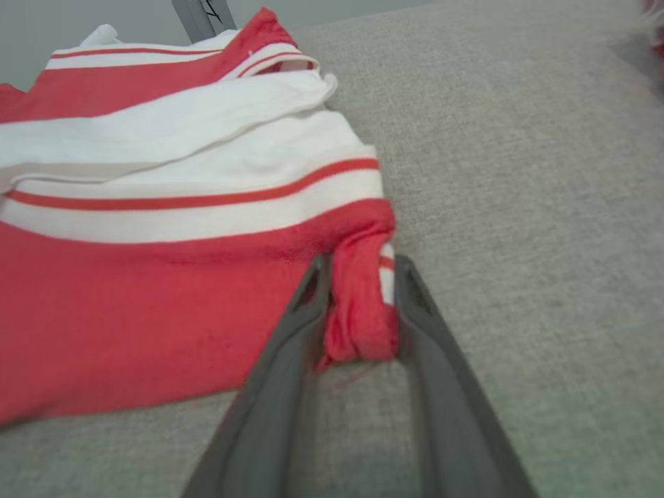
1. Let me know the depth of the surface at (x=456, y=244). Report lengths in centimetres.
10
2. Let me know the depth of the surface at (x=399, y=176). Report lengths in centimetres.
12
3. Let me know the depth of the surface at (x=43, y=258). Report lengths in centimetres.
11
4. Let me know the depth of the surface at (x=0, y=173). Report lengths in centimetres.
12
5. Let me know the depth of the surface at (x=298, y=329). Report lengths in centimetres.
7
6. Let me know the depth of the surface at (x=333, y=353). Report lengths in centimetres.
8
